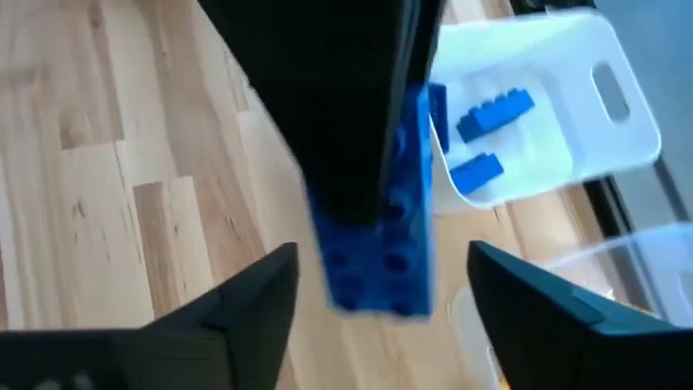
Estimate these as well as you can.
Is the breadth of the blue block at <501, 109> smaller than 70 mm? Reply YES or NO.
YES
